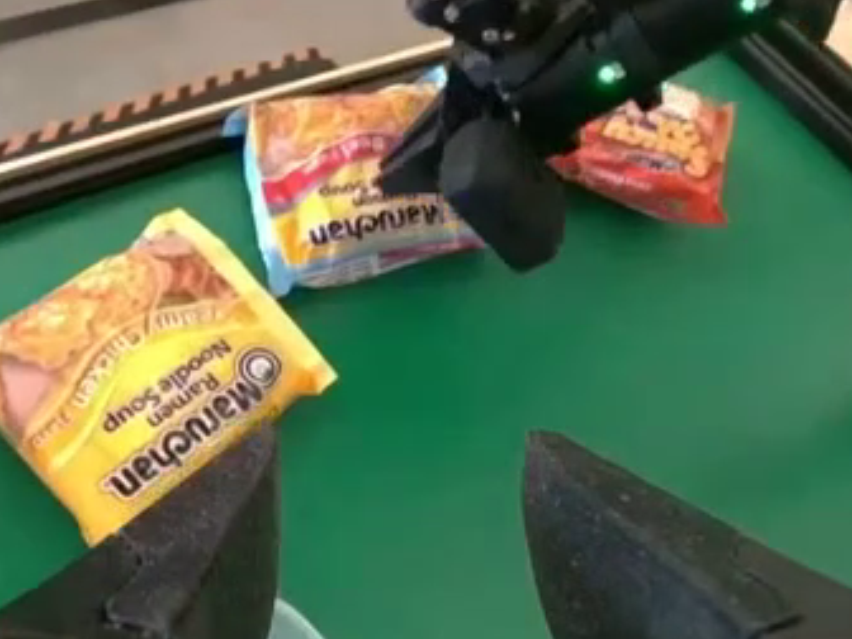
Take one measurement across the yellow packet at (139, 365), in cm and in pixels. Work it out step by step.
Actual size: about 14.0 cm
Endpoints: (19, 448), (258, 285)
Apparent size = sqrt((258 - 19)^2 + (448 - 285)^2) = 289 px
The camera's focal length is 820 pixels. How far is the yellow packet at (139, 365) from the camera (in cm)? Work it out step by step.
Depth = focal length * actual size / apparent size = 820 * 14.0 / 289 = 39.7 cm
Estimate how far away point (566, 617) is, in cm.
9.0
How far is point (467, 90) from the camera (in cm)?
39.5
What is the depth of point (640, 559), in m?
0.073
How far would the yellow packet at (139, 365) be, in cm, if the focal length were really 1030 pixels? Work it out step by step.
Depth = focal length * actual size / apparent size = 1030 * 14.0 / 289 = 49.9 cm
